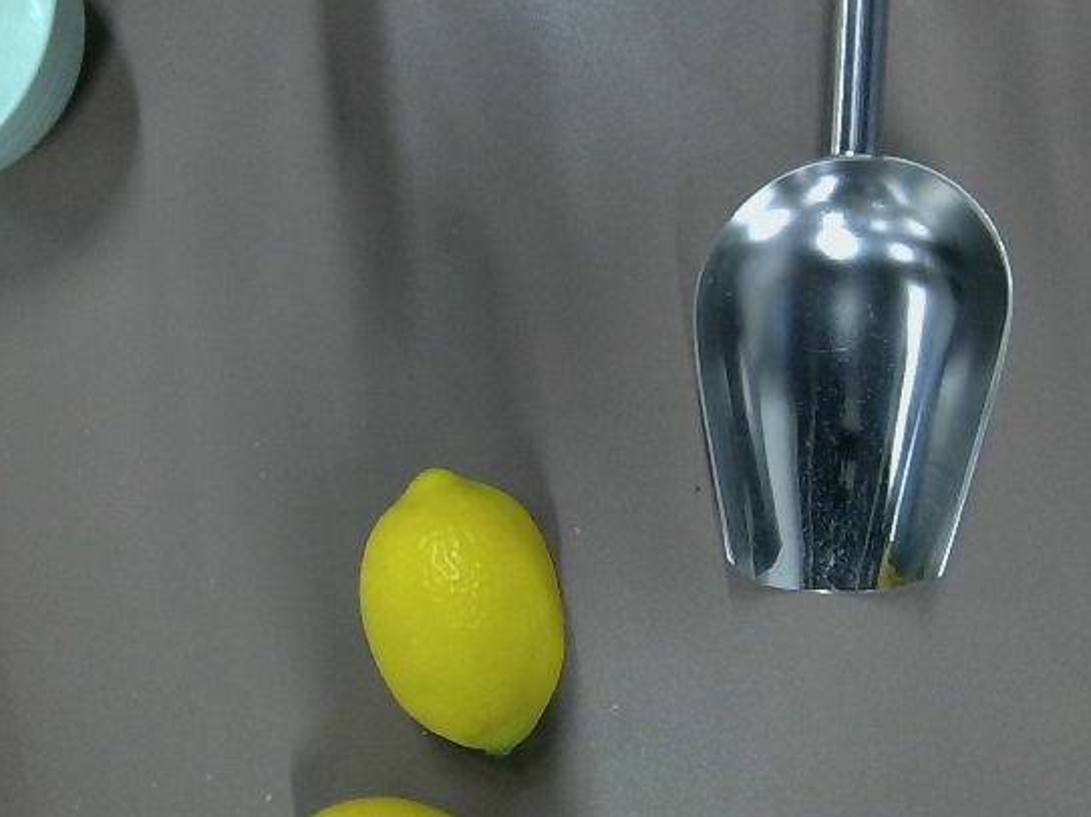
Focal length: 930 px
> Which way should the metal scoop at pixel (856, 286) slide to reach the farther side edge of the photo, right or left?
left
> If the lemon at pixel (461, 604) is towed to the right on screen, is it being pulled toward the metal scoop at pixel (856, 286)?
yes
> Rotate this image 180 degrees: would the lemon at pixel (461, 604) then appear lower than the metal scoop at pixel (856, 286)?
no
